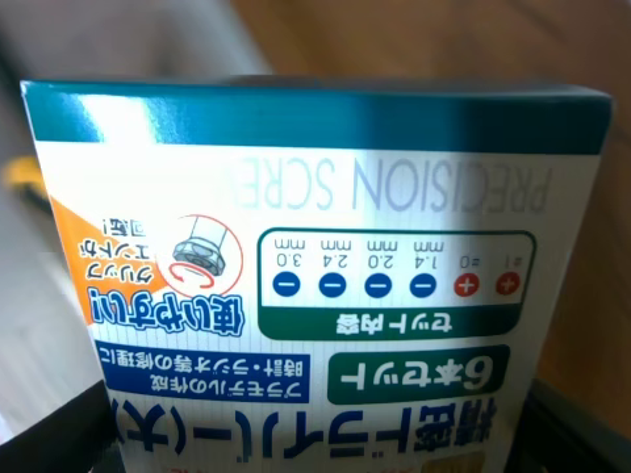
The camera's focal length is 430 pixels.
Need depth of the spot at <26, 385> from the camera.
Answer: ~28.1 cm.
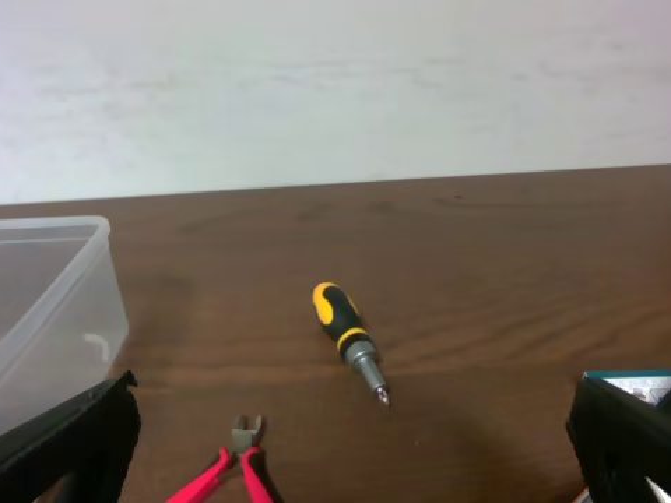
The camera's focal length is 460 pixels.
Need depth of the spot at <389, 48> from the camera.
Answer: ~51.9 cm.
